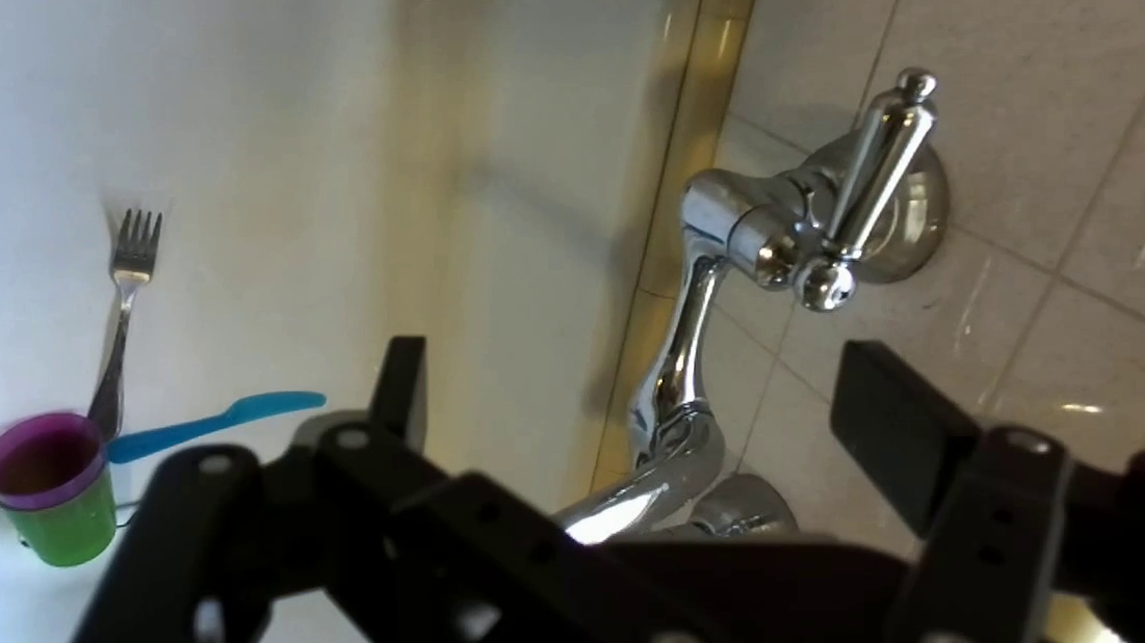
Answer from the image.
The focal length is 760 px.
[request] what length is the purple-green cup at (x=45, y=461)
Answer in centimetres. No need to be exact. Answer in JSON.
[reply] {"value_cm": 12}
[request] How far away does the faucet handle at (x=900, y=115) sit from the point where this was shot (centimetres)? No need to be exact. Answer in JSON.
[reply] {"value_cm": 24}
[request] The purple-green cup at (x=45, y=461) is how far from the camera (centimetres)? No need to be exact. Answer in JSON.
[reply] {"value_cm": 56}
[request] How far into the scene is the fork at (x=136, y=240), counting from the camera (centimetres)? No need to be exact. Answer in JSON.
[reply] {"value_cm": 54}
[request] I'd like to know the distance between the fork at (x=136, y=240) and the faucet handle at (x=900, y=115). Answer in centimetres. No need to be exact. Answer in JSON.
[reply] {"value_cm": 48}
